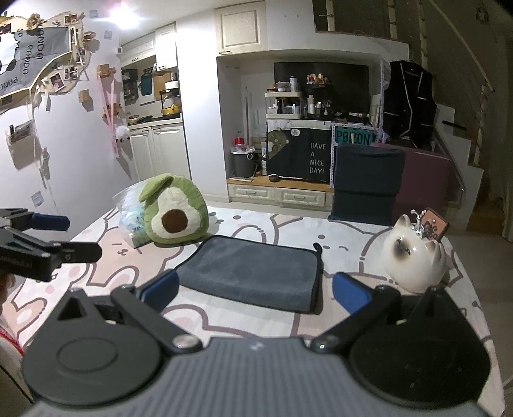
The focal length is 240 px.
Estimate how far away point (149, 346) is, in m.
0.05
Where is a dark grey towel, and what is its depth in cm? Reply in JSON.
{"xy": [256, 273], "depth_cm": 50.4}
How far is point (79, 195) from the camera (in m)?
0.94
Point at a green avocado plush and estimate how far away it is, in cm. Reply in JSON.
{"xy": [174, 213], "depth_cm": 59.8}
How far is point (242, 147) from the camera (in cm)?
238.5
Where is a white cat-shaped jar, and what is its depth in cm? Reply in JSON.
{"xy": [415, 260], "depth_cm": 39.9}
